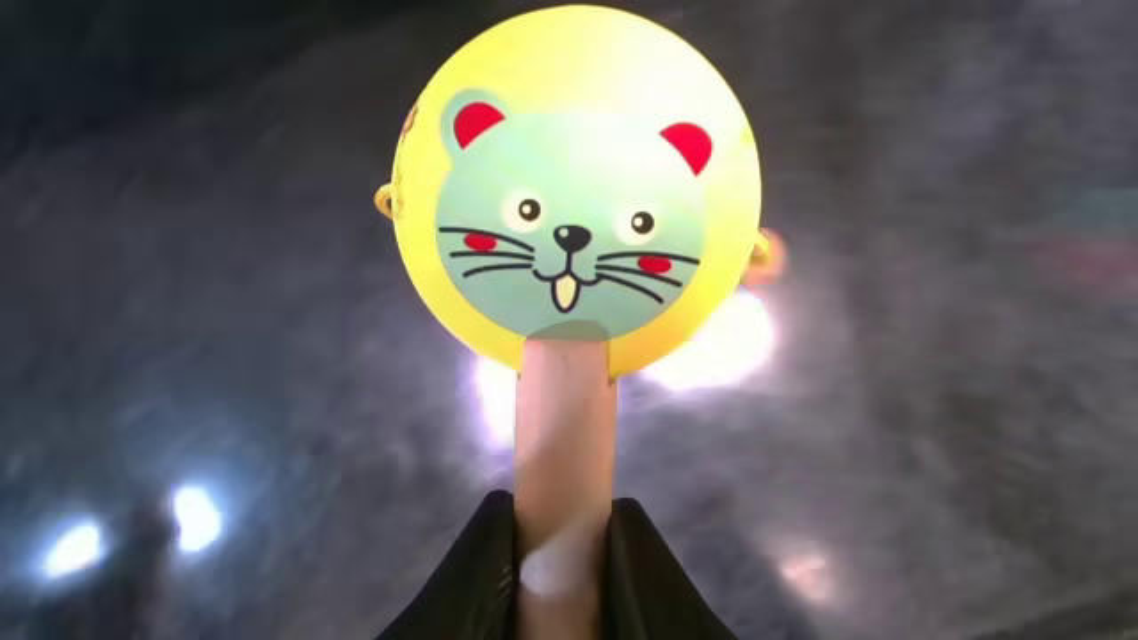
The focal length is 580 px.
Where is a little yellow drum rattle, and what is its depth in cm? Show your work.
Location: (571, 196)
Endpoints: (459, 50), (691, 334)
Apparent size = √((691 - 459)² + (334 - 50)²) = 367 px
Physical size ≈ 5.0 cm
Distance from the camera = focal length · physical size / apparent size = 580 · 5.0 / 367 = 7.9 cm
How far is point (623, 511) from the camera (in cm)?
8.8
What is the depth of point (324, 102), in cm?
22.5
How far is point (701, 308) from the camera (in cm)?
8.1
